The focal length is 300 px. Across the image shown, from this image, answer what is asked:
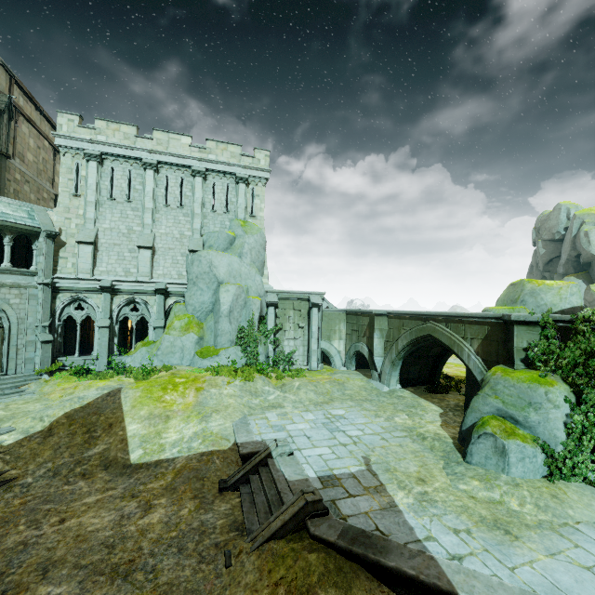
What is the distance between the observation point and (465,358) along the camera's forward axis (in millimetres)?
13141

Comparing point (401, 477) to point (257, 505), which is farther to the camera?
point (401, 477)

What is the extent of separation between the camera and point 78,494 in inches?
364

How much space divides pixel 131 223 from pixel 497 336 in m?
22.0

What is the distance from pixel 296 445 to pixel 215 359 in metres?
9.37

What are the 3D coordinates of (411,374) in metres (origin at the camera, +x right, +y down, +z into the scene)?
(7.40, 4.98, 19.33)

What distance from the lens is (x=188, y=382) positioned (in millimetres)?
15367

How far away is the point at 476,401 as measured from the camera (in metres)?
10.7

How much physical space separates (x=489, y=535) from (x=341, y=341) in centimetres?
1787

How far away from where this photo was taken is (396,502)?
7789 millimetres

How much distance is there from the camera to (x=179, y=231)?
21125mm

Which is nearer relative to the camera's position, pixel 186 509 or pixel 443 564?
pixel 443 564

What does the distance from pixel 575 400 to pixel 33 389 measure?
24.2m

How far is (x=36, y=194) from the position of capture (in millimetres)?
23969

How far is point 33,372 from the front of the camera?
58.0 feet

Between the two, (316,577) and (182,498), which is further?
(182,498)

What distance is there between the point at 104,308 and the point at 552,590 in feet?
73.7

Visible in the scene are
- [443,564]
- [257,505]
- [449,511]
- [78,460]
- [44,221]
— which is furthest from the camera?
[44,221]

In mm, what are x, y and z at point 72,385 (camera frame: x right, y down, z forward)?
(-12393, 4850, 16422)

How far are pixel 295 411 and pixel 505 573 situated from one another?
9.58 metres

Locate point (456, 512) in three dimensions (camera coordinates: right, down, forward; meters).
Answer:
(3.98, 5.40, 7.46)

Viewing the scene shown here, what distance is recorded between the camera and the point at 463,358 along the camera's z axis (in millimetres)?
13234

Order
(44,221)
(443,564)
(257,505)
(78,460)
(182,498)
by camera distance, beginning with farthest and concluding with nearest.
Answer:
(44,221) → (78,460) → (182,498) → (257,505) → (443,564)
